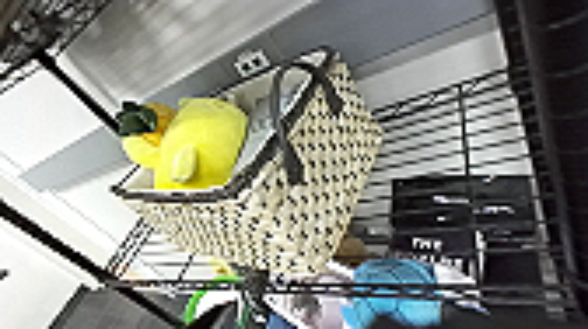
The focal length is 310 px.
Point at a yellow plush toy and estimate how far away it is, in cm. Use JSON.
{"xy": [194, 159], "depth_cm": 49.2}
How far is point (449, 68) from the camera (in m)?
0.524
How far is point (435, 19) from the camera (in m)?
0.438
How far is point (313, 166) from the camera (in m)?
0.393
